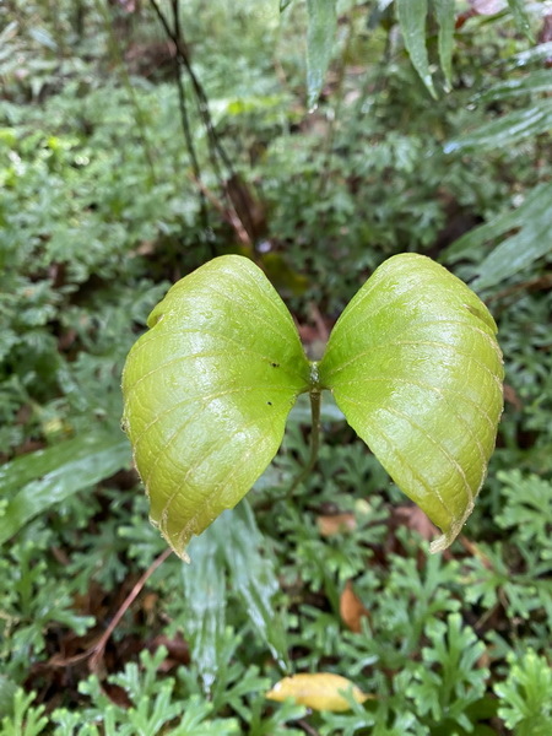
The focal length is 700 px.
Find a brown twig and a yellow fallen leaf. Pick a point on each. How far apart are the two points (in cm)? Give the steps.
Brown twig: at (123, 611), depth ≈ 43.5 cm
Yellow fallen leaf: at (317, 691), depth ≈ 40.9 cm
Gap across the image ≈ 12.4 cm
Depth gap = 43.5 - 40.9 = 2.6 cm
Straight-line distance = √(gap across the image² + depth gap²) = √(12.4² + 2.6²) = 12.7 cm
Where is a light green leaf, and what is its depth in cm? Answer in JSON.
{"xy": [211, 393], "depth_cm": 25.0}
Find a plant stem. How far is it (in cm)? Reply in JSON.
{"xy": [313, 433], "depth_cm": 33.3}
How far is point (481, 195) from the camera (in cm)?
57.7
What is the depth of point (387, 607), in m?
0.44
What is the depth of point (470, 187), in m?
0.57
